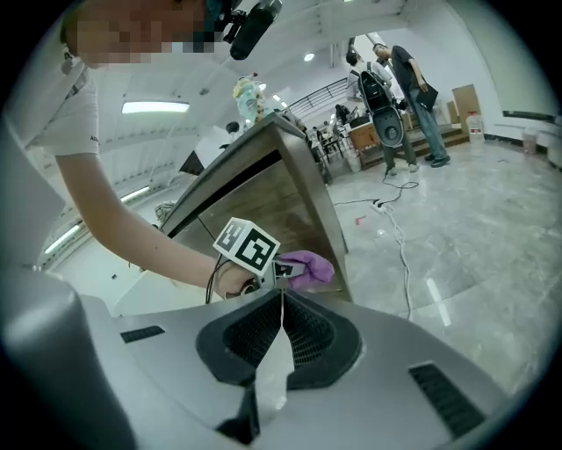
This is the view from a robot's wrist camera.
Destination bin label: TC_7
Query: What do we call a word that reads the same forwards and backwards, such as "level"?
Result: It is called a palindrome.
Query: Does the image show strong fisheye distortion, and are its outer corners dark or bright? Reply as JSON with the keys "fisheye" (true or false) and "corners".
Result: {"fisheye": true, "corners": "dark"}
Query: Not the pixel distance, the real one: how far is the purple cloth @ 307,266 from the spot @ 277,203? Tell me briefly.
Result: Approximately 6.5 inches.
Query: what depth is the spot at 353,183 at
Answer in a sentence.
Result: I'd say 72.2 inches.
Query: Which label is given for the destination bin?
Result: The label is TC_7.
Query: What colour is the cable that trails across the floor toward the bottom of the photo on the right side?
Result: The cable is white.
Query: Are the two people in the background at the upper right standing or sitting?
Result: They are both standing.
